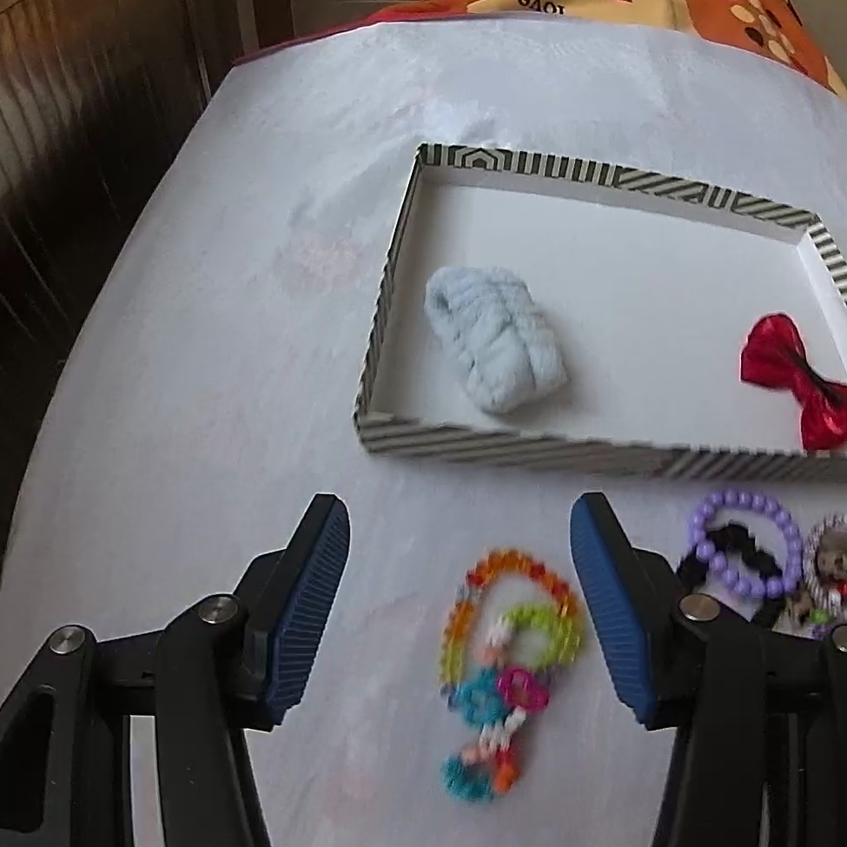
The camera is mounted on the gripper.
Any idea how wide the blue scrunchie is in cm? Number only.
=> 5.5
Could you estimate how far the bench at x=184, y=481 is from the camera in cm? Number only.
=> 24.0
Length of the blue scrunchie in cm? Number only.
=> 7.9
